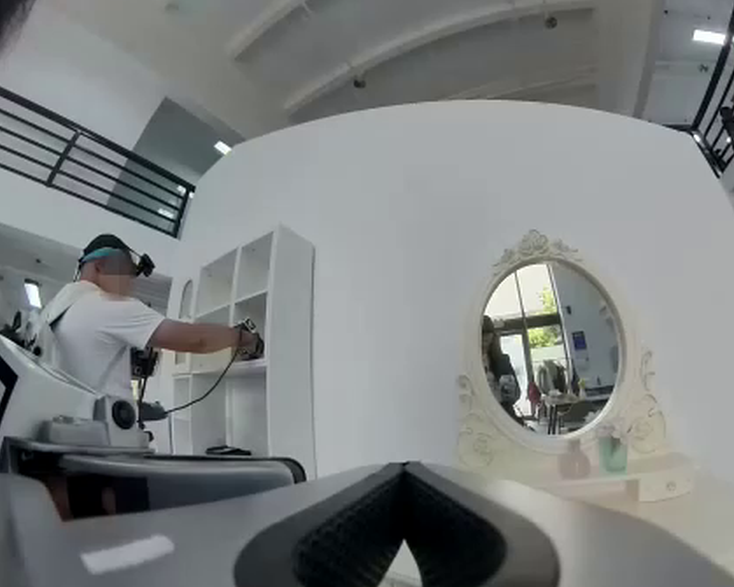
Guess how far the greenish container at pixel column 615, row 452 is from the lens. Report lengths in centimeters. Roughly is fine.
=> 42cm.
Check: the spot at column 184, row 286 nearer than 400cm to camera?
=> Yep.
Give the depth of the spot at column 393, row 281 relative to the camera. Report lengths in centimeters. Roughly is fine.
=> 104cm.
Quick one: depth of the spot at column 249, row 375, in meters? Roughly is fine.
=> 1.23m.
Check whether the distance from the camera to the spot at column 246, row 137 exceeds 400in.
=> Nope.
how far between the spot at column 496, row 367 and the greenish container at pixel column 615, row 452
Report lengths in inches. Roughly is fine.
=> 17in.
